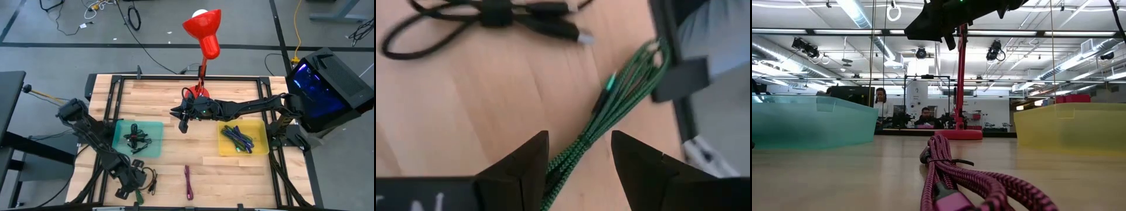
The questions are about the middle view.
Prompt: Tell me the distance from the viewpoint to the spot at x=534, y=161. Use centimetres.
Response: I'd estimate 7.2 cm.

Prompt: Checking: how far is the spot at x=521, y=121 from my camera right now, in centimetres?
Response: About 13.2 cm from the camera.

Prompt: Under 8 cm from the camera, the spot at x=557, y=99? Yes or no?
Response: no

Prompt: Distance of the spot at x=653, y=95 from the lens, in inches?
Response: Around 6.2 in.

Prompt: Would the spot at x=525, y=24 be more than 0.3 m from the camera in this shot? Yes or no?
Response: no

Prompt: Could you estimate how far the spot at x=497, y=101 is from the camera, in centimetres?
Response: Depth: 12.6 cm.

